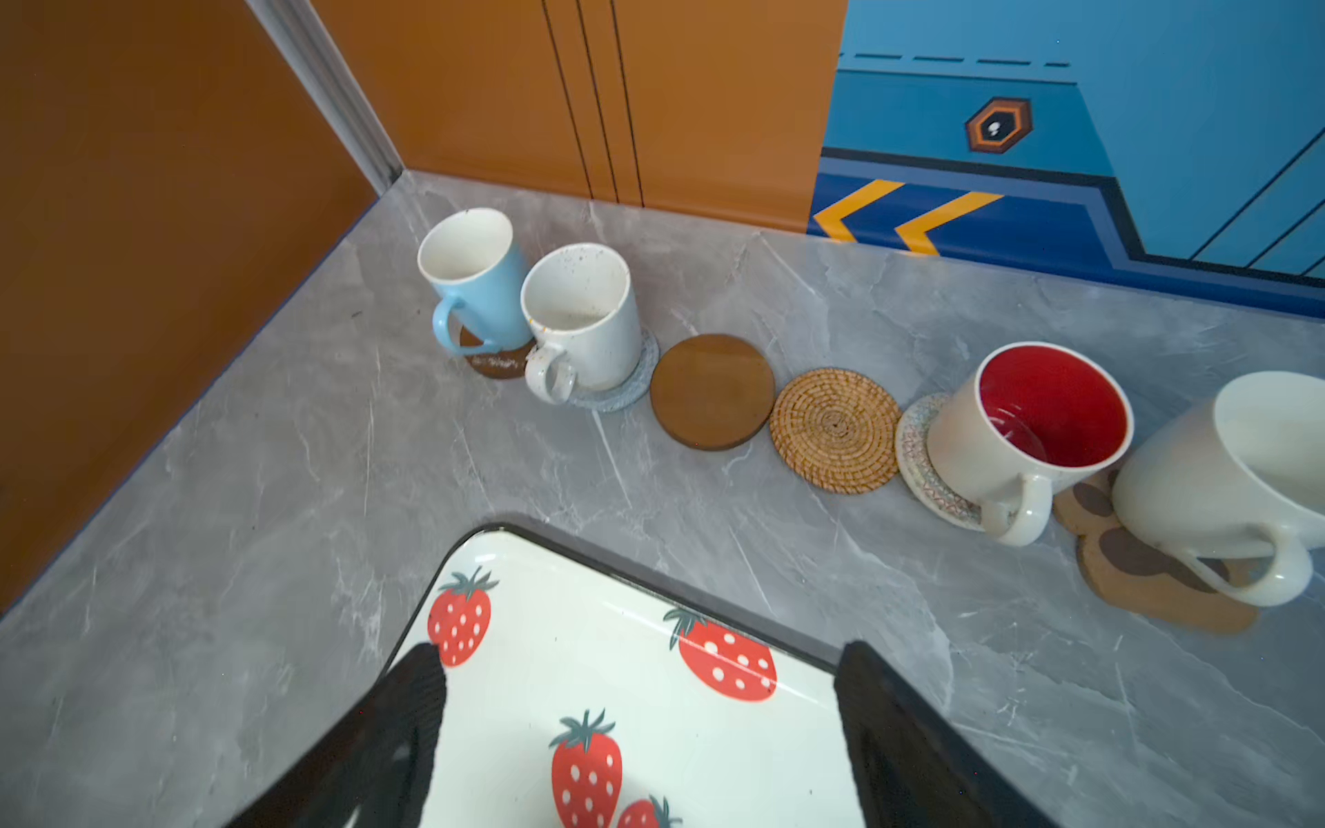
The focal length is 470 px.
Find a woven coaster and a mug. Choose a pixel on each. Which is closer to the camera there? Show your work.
Woven coaster: pixel (835, 418), depth ≈ 38.8 cm
Mug: pixel (1032, 424), depth ≈ 34.1 cm
Comparison: 34.1 < 38.8
Closer: mug
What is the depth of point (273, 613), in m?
0.379
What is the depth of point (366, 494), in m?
0.422
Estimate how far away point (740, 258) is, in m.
0.501
